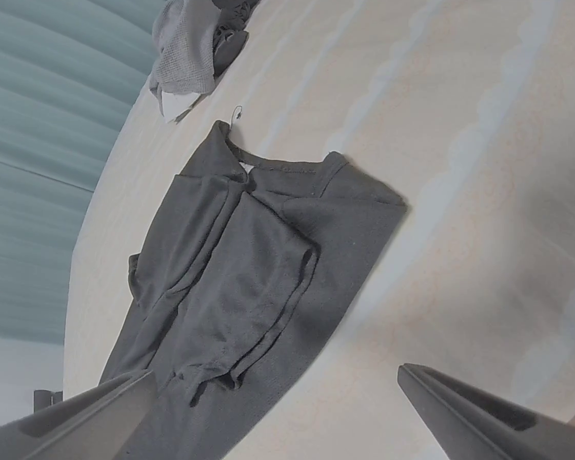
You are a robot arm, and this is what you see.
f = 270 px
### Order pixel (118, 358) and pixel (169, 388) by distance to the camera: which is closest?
Pixel (169, 388)

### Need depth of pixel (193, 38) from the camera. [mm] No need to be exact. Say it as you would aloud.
Three hundred three millimetres

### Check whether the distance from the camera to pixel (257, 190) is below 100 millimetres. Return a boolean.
False

